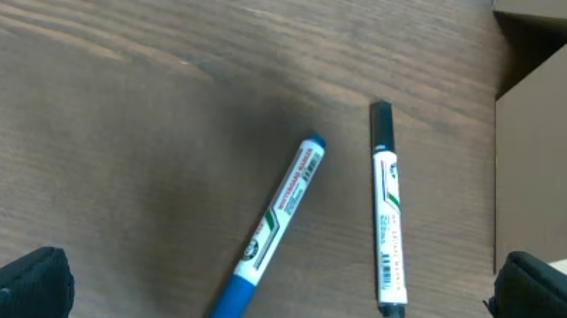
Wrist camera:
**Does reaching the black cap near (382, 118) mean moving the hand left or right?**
right

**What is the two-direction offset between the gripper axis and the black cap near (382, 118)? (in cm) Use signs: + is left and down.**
-7.1, 7.1

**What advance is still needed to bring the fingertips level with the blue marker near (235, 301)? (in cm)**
10.7

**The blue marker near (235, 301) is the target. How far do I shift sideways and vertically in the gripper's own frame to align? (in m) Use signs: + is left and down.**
0.024, 0.128

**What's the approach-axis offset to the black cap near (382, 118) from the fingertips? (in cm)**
21.4

